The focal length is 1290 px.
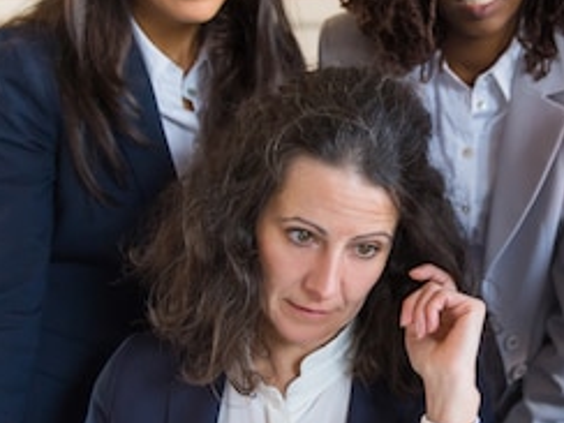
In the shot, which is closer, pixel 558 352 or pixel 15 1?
pixel 558 352

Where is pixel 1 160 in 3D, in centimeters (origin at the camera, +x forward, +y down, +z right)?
(164, -6, -34)

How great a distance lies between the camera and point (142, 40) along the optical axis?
1.72m

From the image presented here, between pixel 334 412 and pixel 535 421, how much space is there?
375 mm

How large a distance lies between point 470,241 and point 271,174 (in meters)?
0.34

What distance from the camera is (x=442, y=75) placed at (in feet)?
5.73

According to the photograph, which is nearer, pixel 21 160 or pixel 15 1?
pixel 21 160

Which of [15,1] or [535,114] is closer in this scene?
[535,114]

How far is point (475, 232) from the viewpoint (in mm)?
1763

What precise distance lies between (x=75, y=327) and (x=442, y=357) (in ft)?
1.76

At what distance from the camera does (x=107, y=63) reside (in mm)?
1670

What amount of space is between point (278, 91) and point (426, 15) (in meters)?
0.24

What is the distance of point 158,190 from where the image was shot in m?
1.70

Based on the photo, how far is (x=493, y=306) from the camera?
1791mm

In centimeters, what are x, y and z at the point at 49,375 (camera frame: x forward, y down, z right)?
(169, 21, -29)

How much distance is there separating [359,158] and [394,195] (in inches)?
2.4

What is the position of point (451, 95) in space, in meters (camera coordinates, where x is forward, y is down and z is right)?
(1.75, -0.16, 0.23)

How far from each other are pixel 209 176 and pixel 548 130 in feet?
1.52

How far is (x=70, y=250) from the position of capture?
1.70m

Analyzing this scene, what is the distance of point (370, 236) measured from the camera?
59.9 inches

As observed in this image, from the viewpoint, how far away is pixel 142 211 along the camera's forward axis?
5.57 feet
